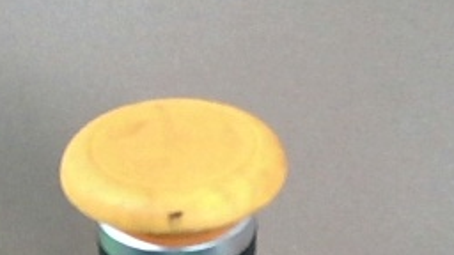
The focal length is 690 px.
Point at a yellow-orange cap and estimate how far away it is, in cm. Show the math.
Position in the image: (176, 167)
Endpoints: (61, 170), (286, 170)
Apparent size = 286 - 61 = 225 px
Actual size ~ 3.7 cm
Distance = focal length * actual size / apparent size = 690 * 3.7 / 225 = 11.3 cm
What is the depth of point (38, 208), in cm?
29.5
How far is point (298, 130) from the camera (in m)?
0.278
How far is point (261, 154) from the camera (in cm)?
11.4
